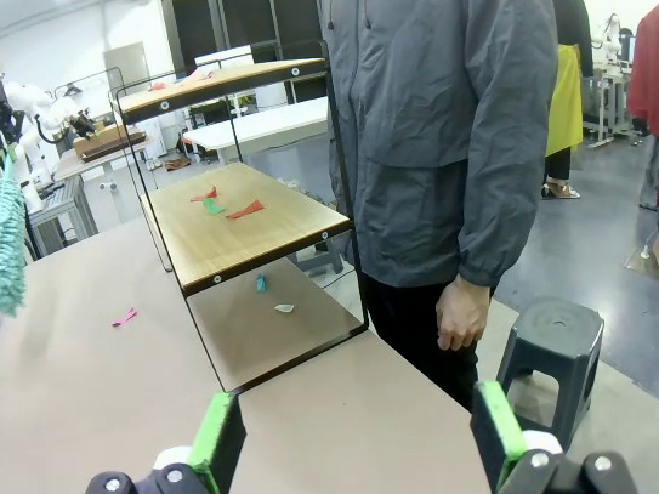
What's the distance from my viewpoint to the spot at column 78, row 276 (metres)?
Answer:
0.874 m
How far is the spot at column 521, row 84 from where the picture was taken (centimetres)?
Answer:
47.5 cm
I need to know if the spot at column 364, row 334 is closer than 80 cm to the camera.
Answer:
Yes
